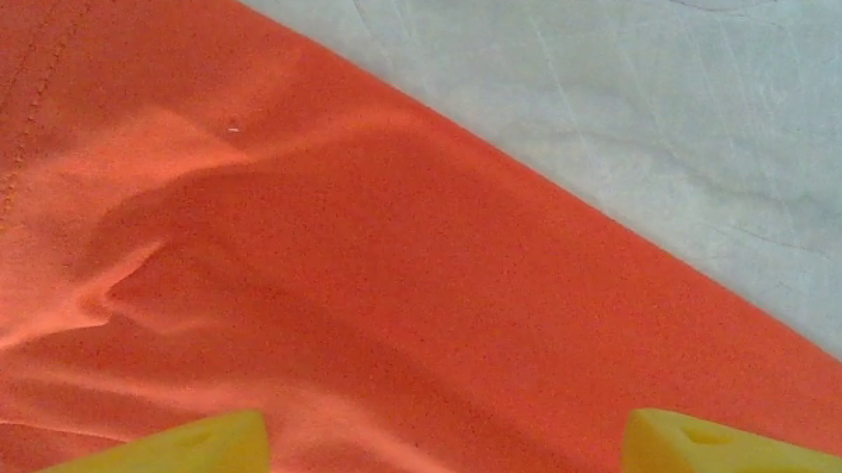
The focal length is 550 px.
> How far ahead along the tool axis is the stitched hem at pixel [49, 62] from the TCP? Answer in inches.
3.0 in along the approach axis.
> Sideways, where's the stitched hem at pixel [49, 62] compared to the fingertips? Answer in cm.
It comes to 10.0 cm to the left.
